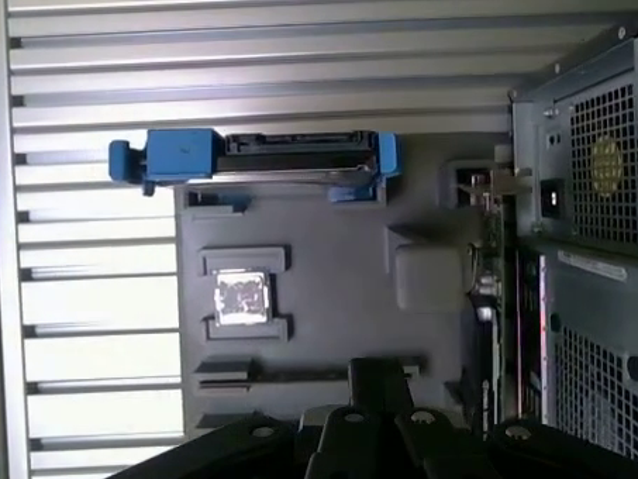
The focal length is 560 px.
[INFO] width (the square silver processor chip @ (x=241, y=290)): 4cm
